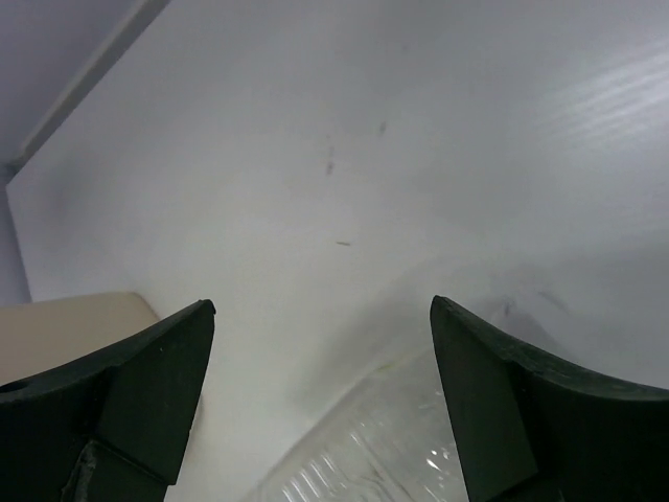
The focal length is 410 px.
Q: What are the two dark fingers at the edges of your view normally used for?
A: Gripping and holding objects
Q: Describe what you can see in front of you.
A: Your two dark gripper fingers are open above a plain, pale surface with a few small dark marks on it. A clear, ridged plastic-looking object lies at the bottom between them, and part of a tan or beige object shows at the left. A raised edge or wall runs across the upper left corner.
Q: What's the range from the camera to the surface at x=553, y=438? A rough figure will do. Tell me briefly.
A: 66 millimetres or so.
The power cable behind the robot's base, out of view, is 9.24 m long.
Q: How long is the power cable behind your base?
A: 9.24 m
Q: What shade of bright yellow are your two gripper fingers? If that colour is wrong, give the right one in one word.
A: Black
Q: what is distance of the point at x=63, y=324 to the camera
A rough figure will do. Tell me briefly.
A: Looks like 364 millimetres.
